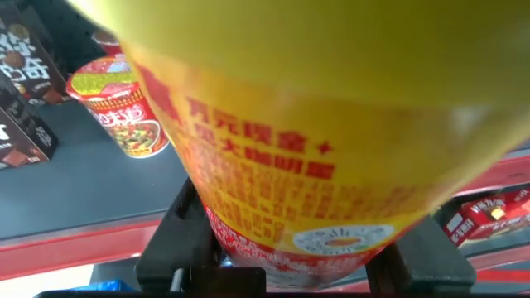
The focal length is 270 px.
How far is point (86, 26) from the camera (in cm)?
40.5
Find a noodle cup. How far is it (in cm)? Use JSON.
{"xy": [103, 86], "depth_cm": 27.5}
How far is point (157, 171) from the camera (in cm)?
33.2
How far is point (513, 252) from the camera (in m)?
0.67
